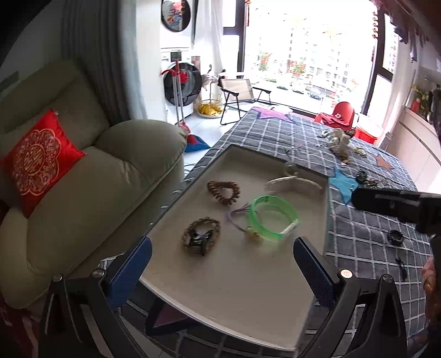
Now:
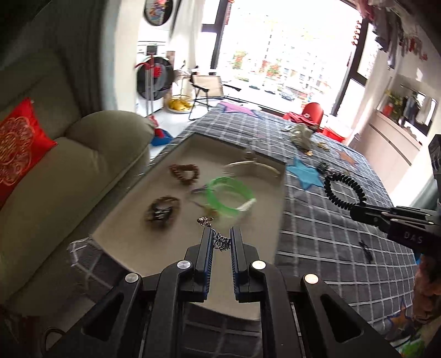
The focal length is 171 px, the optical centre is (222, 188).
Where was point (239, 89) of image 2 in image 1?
[269, 92]
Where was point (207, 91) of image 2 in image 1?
[236, 95]
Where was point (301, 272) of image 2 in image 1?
hidden
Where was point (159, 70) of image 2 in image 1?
[186, 76]
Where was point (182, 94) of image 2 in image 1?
[211, 98]
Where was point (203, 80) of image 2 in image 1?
[232, 84]
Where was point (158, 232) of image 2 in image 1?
[198, 260]
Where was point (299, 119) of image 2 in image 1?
[331, 120]
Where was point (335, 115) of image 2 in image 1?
[365, 113]
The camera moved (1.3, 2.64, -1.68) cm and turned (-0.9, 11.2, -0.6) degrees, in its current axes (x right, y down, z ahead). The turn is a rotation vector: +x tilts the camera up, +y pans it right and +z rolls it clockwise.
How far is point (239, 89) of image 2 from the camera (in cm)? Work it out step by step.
In image 1: (269, 92)
Lens distortion: too large to triangulate
Estimated depth ≈ 161.0 cm
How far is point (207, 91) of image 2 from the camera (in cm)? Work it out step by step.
In image 1: (236, 95)
Lens distortion: too large to triangulate
Estimated depth ≈ 137.0 cm
